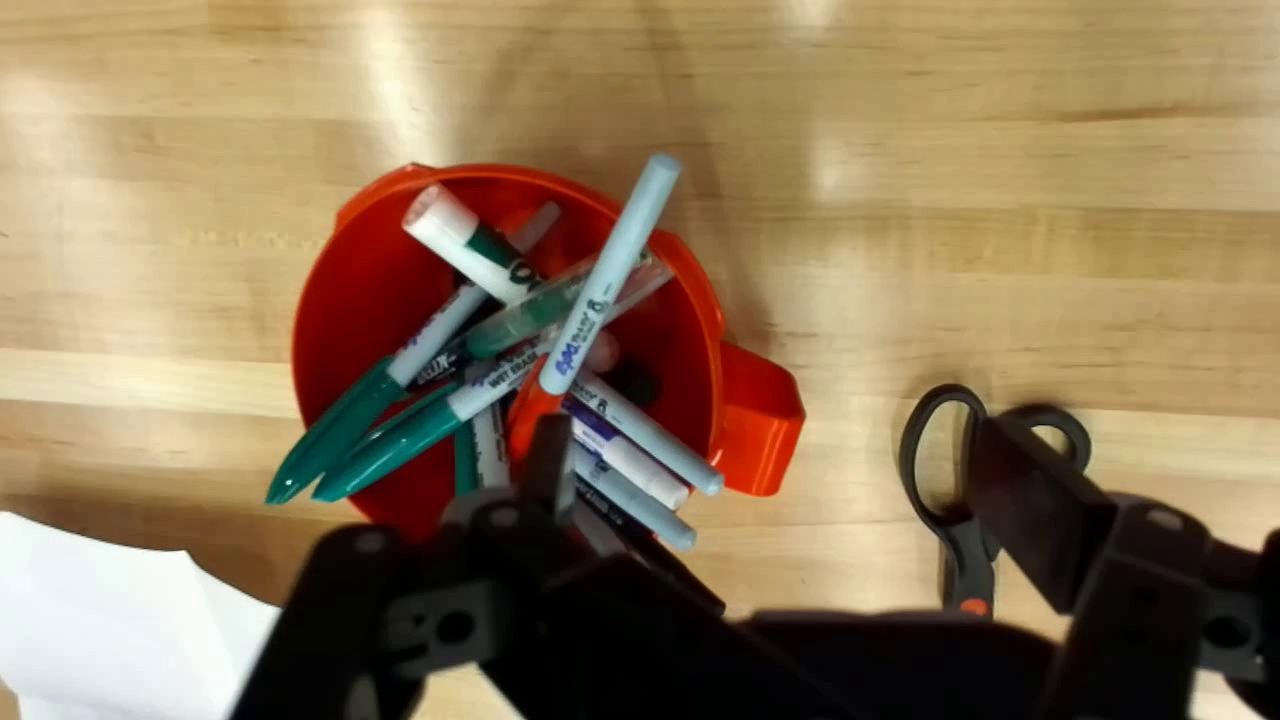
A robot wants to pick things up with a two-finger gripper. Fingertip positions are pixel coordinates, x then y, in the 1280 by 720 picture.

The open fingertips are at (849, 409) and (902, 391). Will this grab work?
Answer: No

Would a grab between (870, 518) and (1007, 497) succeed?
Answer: Yes

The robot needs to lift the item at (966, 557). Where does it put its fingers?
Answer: [[876, 502], [982, 487]]

